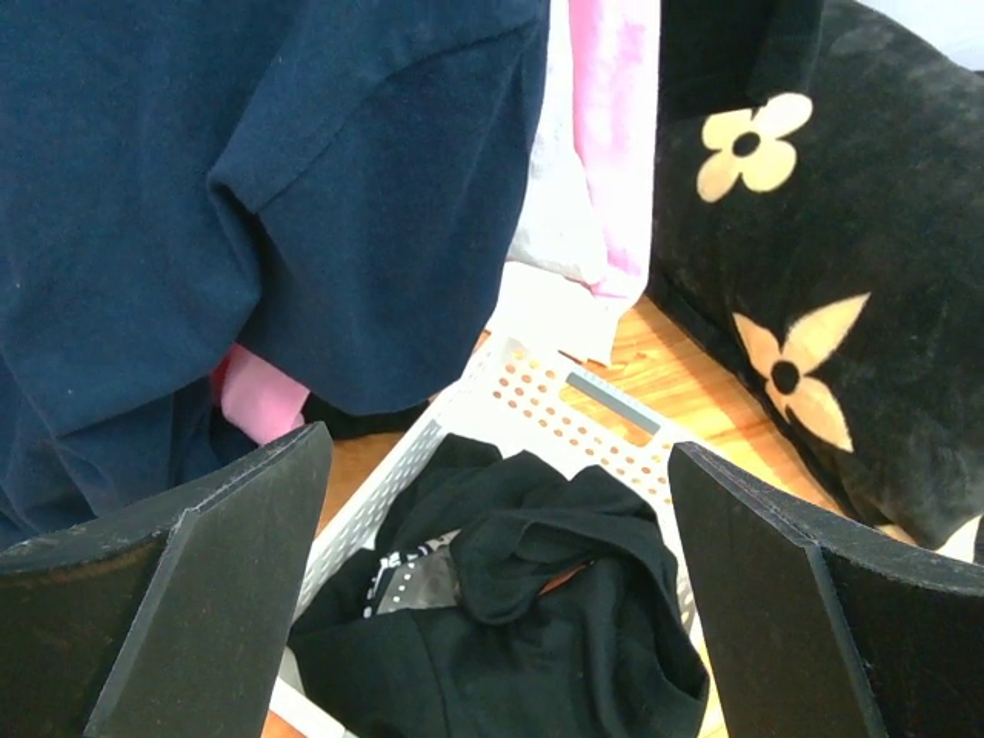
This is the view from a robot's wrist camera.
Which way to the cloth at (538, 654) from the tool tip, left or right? right
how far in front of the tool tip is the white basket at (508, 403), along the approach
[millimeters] roughly 219 mm
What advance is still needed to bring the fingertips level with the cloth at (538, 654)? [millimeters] roughly 7 mm
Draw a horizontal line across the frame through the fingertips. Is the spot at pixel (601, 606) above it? no
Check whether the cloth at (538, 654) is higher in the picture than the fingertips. no
